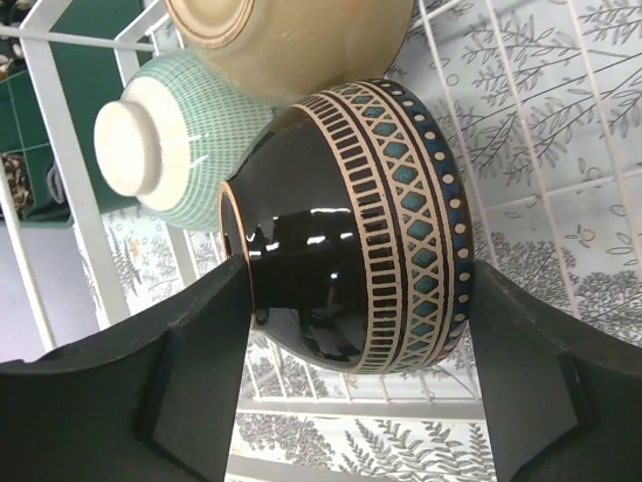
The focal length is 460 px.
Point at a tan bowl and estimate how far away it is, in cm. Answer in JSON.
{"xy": [297, 13], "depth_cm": 16.6}
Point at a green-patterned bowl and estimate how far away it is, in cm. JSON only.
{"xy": [180, 128], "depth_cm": 22.6}
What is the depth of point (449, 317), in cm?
13.6
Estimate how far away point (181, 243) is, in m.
0.329
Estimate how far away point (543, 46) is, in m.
0.207
